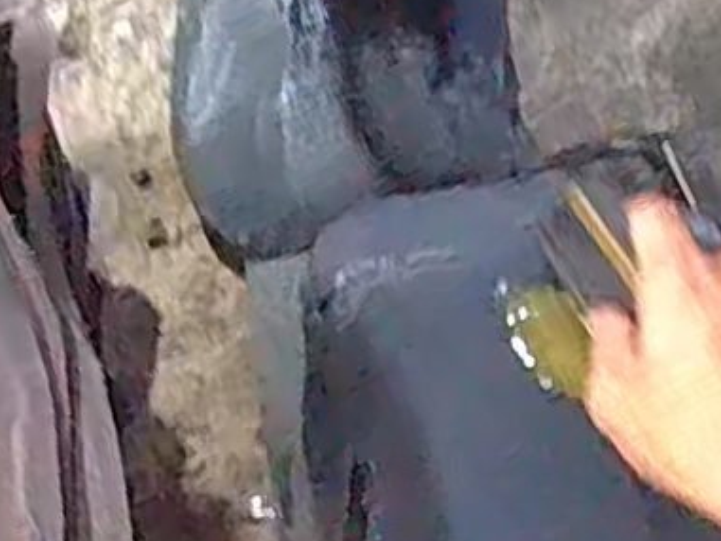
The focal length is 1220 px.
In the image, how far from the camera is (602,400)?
431 millimetres

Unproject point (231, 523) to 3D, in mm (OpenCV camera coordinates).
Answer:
(-62, 122, 588)

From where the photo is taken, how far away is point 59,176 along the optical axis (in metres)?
0.49

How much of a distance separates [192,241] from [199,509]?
0.476ft

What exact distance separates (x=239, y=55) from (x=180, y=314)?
0.493ft

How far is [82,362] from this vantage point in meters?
0.41

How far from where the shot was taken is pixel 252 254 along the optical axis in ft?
2.09

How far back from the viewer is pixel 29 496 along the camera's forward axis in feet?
1.30

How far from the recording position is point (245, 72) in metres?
0.68

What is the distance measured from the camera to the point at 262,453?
60.0 cm

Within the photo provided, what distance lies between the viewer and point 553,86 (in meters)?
0.69

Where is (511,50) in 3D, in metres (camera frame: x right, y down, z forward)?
(0.086, -0.123, 0.695)

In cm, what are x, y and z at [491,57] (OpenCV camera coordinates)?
(7.4, -11.8, 69.1)

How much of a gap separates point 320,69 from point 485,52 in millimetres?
95

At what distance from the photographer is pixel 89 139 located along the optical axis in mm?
680

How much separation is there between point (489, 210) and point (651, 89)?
0.13m

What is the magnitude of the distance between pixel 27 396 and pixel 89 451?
28mm
